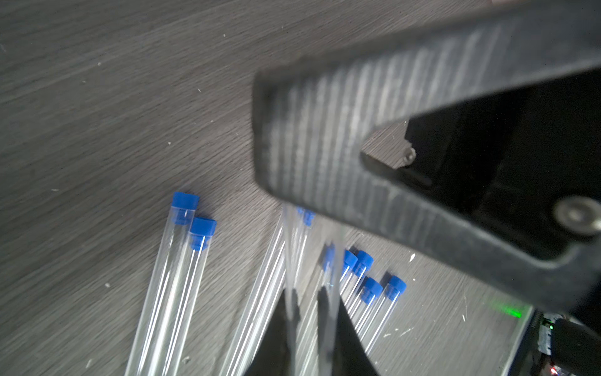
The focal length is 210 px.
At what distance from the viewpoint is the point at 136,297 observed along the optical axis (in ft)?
0.457

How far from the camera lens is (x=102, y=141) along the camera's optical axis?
5.43 inches

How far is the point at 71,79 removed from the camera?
5.27 inches

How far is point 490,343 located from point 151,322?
402mm

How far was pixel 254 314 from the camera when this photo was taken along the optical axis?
167 mm

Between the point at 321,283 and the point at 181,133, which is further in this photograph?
the point at 321,283

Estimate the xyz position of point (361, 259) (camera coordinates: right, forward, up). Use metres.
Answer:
(0.055, 0.198, -0.067)

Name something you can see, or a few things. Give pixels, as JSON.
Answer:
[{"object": "tube", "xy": [298, 249]}]

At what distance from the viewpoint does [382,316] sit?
216 millimetres

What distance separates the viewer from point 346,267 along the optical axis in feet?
0.630

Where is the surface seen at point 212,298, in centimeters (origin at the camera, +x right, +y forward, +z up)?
(-6.7, 15.7, -8.0)

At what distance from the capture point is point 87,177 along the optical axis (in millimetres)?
134

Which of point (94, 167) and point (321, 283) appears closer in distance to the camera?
point (94, 167)

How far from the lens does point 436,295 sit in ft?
0.819

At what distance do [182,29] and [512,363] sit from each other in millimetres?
540

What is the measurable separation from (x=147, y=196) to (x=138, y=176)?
1.4 cm

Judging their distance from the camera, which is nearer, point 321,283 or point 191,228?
point 191,228
